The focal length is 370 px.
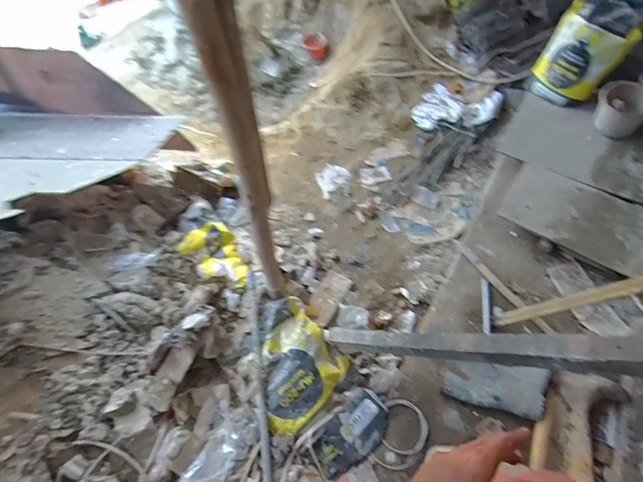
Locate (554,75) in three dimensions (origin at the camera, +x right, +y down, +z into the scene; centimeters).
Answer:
(123.0, -87.6, 186.9)

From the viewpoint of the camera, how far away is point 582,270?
4.894 feet

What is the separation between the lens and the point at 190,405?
1.265 metres

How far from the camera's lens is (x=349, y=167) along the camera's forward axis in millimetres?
2178

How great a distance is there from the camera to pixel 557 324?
1399mm

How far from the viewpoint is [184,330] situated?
4.272ft

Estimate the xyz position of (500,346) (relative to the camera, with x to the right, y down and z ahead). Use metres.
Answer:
(0.391, 0.229, 0.780)

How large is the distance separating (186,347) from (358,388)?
61.9cm

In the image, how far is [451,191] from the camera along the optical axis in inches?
80.93

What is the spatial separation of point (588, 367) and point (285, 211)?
1543 millimetres

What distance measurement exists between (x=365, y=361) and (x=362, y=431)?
28.4cm

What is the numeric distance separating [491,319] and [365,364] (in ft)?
1.738

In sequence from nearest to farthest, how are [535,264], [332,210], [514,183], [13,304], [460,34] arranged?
[13,304] < [535,264] < [514,183] < [332,210] < [460,34]

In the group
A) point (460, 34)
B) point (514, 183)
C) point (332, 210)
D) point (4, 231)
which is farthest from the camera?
point (460, 34)

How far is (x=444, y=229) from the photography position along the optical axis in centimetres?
188.7

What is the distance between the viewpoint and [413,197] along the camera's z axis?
203.8 cm

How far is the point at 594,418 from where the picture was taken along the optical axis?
1234mm

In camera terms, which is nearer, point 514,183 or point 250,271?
point 250,271

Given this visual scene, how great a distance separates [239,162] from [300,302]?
70.1cm

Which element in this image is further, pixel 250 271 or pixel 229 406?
pixel 250 271

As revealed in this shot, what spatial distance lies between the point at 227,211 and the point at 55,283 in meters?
0.839

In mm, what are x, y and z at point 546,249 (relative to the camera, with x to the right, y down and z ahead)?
(981, 38, 1540)

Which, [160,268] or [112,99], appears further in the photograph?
[112,99]
